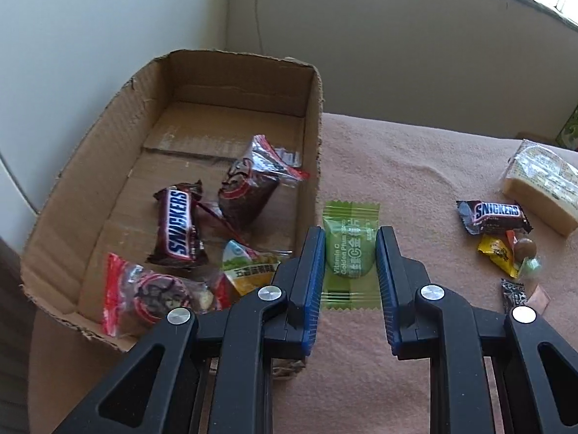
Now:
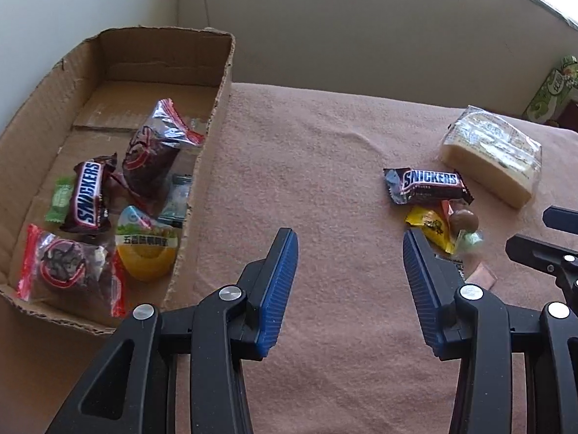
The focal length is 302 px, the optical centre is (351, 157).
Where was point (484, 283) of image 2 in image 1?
[540, 303]
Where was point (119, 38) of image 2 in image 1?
[191, 59]
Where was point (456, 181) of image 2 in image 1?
[518, 213]
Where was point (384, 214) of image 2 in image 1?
[459, 243]
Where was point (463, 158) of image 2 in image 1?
[522, 191]
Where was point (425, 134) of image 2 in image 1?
[486, 166]
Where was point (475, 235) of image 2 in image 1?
[535, 261]
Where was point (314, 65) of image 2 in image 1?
[363, 87]
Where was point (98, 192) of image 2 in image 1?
[190, 223]
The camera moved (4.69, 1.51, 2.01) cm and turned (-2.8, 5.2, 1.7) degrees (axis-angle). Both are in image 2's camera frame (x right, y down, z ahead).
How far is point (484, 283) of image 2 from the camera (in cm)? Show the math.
Match in image 1: (540, 303)
Lens distortion: too large to triangulate
Estimated depth ≈ 20.1 cm
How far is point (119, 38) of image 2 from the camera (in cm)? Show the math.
Match in image 1: (191, 59)
Lens distortion: too large to triangulate
Estimated depth ≈ 21.5 cm
